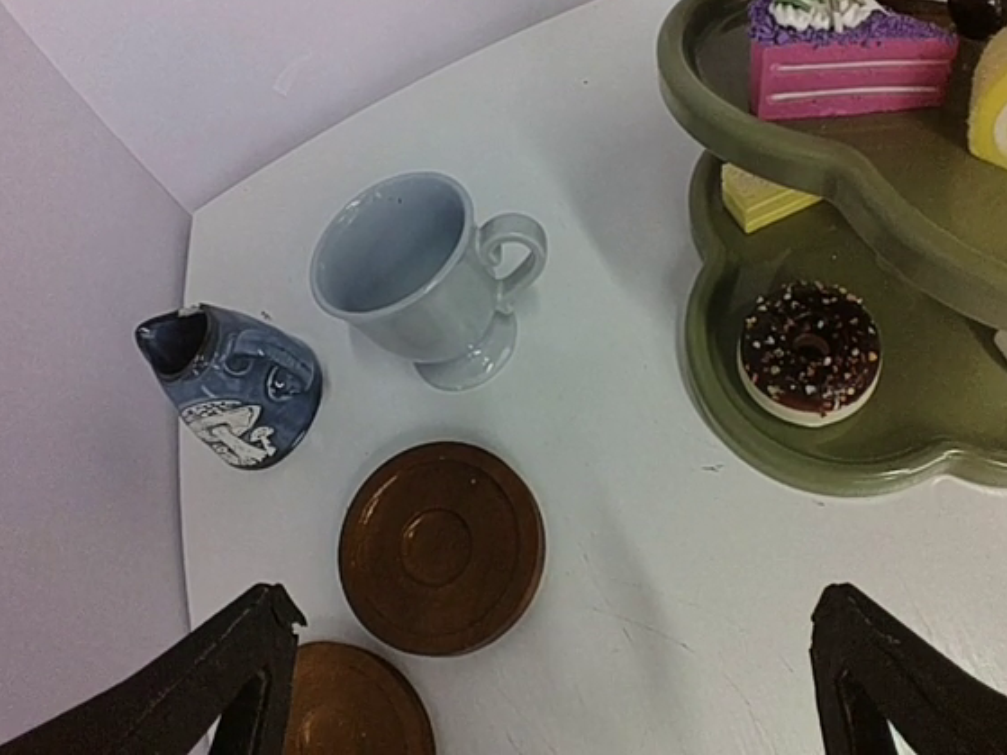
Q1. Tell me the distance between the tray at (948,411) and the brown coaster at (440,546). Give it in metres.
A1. 0.252 m.

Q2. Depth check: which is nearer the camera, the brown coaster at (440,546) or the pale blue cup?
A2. The brown coaster.

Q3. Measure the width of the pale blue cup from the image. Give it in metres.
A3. 0.110 m.

